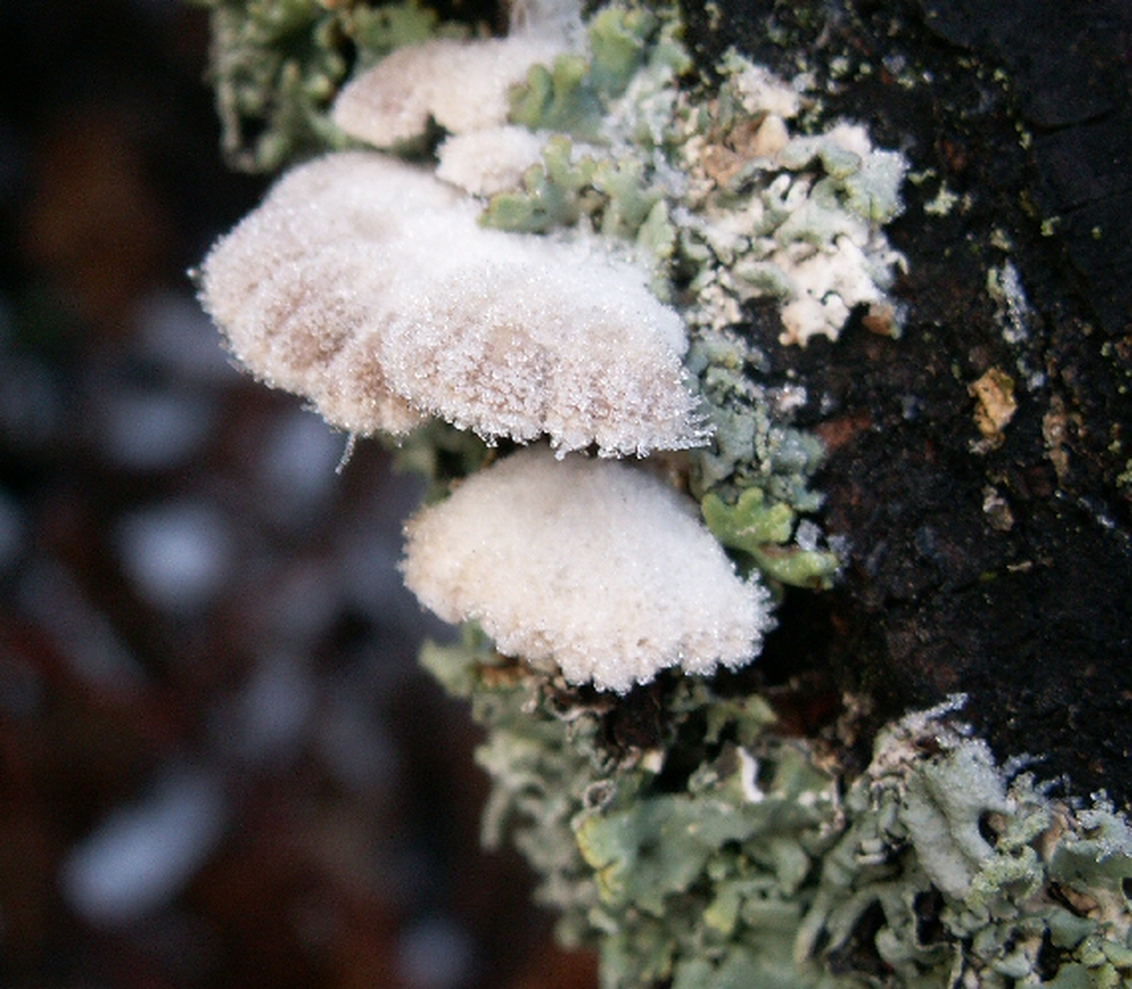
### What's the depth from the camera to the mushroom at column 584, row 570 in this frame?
7.3 centimetres

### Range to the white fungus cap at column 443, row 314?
6.7 centimetres

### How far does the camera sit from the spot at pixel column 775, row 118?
7.8 centimetres

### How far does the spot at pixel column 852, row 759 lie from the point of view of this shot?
8.3 centimetres

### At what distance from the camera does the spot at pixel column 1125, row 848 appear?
7.2 centimetres

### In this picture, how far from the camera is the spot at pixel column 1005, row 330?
7.5 centimetres

